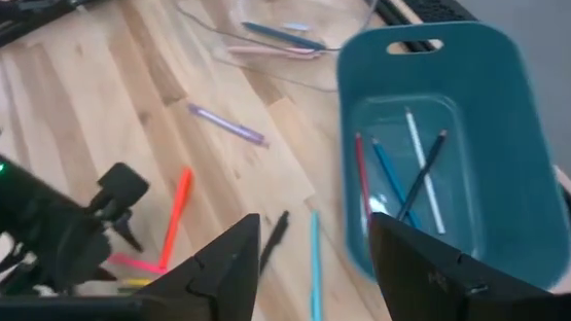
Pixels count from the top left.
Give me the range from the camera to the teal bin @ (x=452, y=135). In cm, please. 43.6 cm.
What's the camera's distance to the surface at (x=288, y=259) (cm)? 41.0 cm.
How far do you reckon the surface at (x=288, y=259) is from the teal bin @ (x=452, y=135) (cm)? 26.5 cm.
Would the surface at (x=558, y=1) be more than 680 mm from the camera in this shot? Yes.
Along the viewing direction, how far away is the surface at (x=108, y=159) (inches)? 19.4 in.
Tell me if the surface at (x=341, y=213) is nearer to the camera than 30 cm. No.
